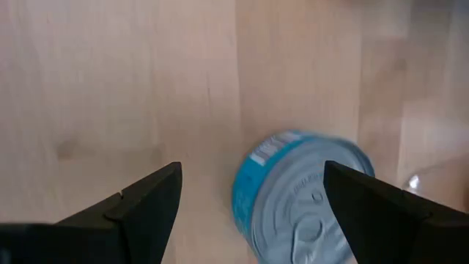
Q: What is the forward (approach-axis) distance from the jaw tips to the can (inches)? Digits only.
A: 0.3
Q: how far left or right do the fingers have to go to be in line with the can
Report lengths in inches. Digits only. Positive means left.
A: -0.7
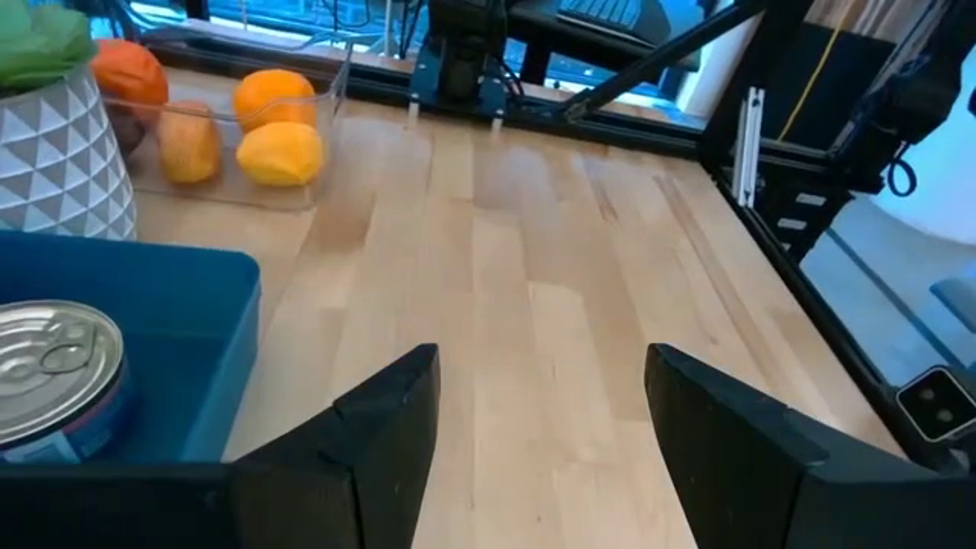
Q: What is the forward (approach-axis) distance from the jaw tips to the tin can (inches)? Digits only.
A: 3.8
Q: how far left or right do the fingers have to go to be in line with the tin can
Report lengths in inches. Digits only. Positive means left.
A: +8.1
